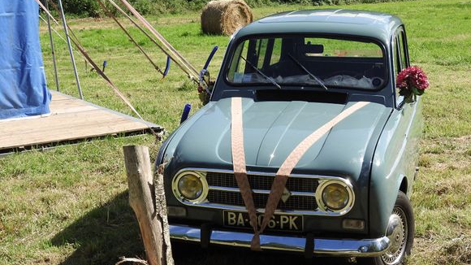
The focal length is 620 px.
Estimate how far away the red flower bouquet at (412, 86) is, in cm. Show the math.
Edges: (398, 92), (425, 73)
Physical size ≈ 25.8 cm
Size in pixels = √((425 − 398)² + (92 − 73)²) = 33 px
Distance = focal length × physical size / size in pixels = 620 × 25.8 / 33 = 484.7 cm
